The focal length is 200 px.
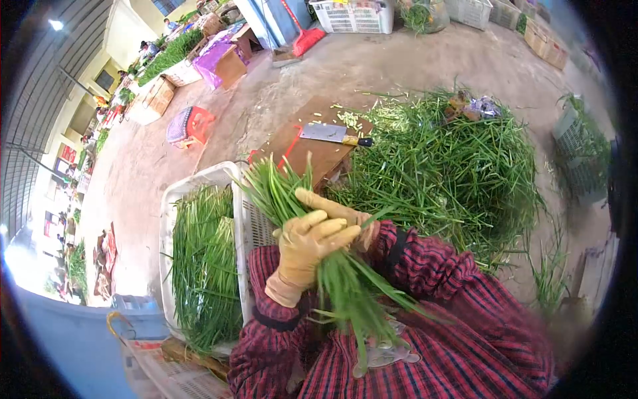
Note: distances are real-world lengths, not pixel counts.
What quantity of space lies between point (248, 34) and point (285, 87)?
0.79 meters

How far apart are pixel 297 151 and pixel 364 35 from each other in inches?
51.23

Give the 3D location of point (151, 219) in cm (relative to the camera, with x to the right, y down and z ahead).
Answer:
(-130.8, 25.2, 124.3)

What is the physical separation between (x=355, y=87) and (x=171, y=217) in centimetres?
120.1

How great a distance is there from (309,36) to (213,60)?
790 millimetres

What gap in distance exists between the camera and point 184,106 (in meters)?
1.59

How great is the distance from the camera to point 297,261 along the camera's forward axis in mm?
290

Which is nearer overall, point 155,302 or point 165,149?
point 155,302

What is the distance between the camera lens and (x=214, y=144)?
1.21 m

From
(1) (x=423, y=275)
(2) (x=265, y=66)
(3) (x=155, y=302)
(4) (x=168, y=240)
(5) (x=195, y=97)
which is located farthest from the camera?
(5) (x=195, y=97)

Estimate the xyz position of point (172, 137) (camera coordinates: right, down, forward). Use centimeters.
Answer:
(-96.6, -34.7, 111.9)

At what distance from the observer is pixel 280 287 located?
308 mm

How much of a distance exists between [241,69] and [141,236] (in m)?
1.61

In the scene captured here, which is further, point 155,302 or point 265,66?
point 265,66

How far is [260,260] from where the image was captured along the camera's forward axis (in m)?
0.47

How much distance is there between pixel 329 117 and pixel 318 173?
238mm

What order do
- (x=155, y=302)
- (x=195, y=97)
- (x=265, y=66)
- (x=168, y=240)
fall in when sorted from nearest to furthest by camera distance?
1. (x=168, y=240)
2. (x=155, y=302)
3. (x=265, y=66)
4. (x=195, y=97)

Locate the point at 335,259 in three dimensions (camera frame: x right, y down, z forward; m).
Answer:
(0.031, 0.103, 0.280)

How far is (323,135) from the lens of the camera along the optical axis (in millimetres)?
720

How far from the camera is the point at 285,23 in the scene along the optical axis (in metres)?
1.36

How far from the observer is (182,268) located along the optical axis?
64.1 cm

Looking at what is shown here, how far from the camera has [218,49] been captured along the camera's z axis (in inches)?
51.36
